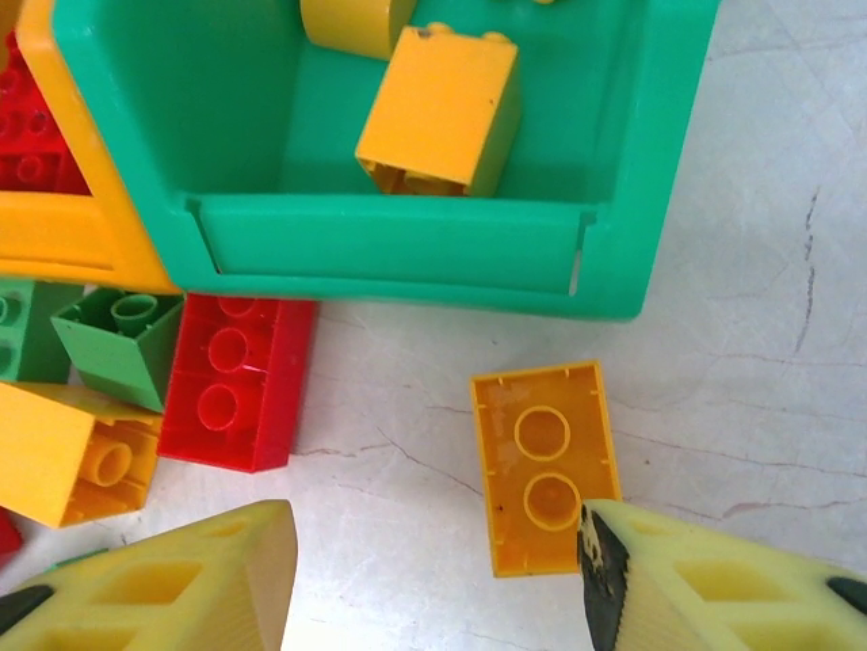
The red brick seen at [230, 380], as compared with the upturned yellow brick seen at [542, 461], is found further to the left in the image.
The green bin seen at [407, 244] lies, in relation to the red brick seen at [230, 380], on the right side of it in the image.
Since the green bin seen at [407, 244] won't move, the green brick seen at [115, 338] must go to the right in the image to meet it.
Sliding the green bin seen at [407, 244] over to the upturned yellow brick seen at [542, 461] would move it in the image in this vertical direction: down.
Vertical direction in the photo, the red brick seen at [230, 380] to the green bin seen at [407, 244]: up.
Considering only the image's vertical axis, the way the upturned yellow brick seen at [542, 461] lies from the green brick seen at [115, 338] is down.
